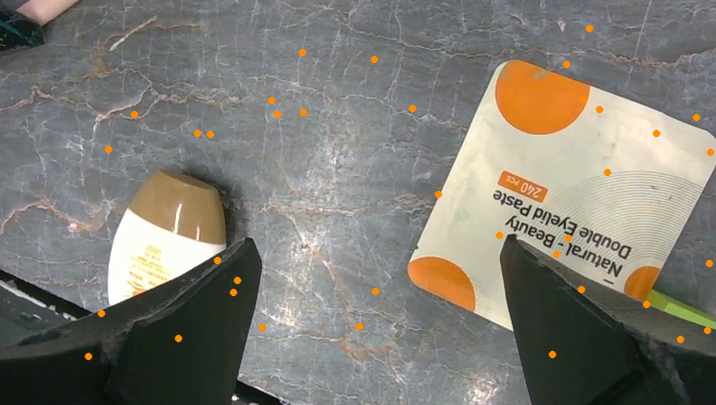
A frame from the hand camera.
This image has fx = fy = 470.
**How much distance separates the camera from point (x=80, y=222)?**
around 0.278 m

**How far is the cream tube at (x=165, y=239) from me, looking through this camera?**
around 0.233 m

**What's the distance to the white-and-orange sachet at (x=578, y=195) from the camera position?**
around 0.199 m

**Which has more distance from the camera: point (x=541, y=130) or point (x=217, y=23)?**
point (x=217, y=23)

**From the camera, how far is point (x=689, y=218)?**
around 0.190 m

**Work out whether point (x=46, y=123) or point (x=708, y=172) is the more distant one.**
point (x=46, y=123)

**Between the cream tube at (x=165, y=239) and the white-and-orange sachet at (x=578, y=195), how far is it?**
around 0.193 m

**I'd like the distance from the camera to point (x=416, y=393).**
around 0.228 m

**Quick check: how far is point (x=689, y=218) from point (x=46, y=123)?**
around 0.338 m

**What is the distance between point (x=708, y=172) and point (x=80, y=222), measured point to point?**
around 0.319 m

